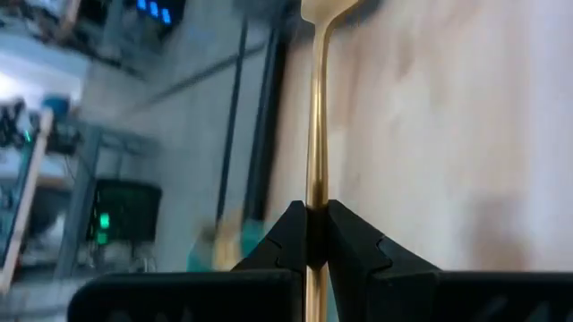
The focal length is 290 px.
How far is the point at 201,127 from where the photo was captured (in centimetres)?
220.1

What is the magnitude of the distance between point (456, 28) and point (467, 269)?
17.4cm

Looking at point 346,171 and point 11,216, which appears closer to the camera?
point 346,171

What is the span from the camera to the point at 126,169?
10.252ft

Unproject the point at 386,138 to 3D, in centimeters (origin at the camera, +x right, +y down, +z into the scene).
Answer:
(8.0, -2.1, 24.0)

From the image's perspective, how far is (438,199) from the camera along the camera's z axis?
0.670 ft

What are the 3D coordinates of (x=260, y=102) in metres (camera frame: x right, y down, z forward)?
(-0.034, -0.071, 0.336)

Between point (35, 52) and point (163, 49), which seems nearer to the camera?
point (163, 49)

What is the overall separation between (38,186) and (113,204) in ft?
2.063

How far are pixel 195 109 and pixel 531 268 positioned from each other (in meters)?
2.392

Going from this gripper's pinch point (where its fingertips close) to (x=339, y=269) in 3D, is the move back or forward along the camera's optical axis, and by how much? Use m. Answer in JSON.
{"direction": "back", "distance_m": 0.032}

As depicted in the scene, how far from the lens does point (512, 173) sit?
0.178 metres

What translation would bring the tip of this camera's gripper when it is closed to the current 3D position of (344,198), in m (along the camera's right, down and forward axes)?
(0.039, 0.011, 0.147)

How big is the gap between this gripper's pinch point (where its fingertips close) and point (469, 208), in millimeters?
136

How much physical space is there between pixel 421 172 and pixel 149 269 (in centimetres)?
260.5

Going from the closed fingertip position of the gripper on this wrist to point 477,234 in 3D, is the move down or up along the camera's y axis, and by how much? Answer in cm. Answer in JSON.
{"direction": "down", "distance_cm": 2.6}

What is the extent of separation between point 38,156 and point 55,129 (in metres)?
0.323

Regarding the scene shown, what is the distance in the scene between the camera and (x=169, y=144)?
100.31 inches

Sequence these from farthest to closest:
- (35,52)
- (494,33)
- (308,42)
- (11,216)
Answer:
(35,52) → (11,216) → (308,42) → (494,33)

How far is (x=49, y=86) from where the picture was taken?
3906mm

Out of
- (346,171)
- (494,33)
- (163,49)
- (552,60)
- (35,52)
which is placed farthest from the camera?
(35,52)

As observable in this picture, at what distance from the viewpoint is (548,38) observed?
17.8 centimetres

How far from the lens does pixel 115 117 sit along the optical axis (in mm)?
3740

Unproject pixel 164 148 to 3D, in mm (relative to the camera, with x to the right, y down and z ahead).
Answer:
(-1124, -133, 2604)

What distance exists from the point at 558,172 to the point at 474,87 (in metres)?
0.073

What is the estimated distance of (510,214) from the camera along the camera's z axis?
17.4 cm

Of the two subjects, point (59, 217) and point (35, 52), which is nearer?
point (59, 217)
